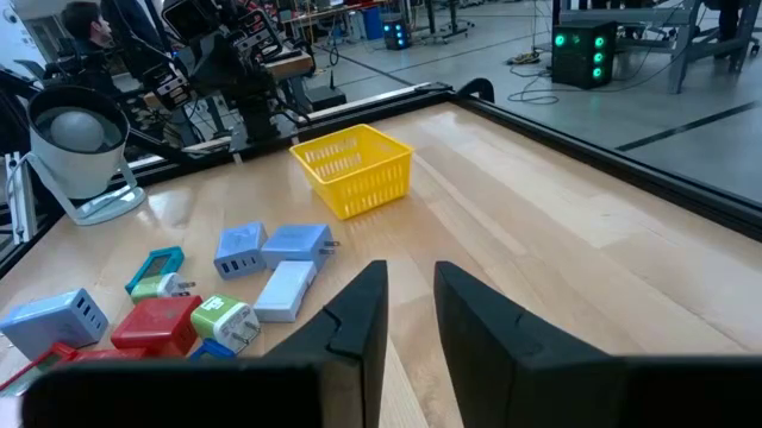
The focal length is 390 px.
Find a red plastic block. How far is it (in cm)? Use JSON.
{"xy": [155, 328], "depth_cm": 29.6}
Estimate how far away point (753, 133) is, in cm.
200.9
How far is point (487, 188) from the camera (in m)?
0.436
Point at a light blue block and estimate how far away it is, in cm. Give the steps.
Location: (300, 243)
Edges: (262, 247), (330, 247)
Size in pixels = 330 - 262 = 68 px
Actual size ≈ 6.4 cm
Distance = focal length * actual size / size in pixels = 390 * 6.4 / 68 = 36.7 cm
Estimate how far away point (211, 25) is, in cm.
51.3
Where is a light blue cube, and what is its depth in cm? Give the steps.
Location: (62, 319)
Edges: (46, 299), (58, 341)
Size in pixels = sqrt((58 - 46)^2 + (341 - 299)^2) = 44 px
Actual size ≈ 3.8 cm
Distance = focal length * actual size / size in pixels = 390 * 3.8 / 44 = 33.7 cm
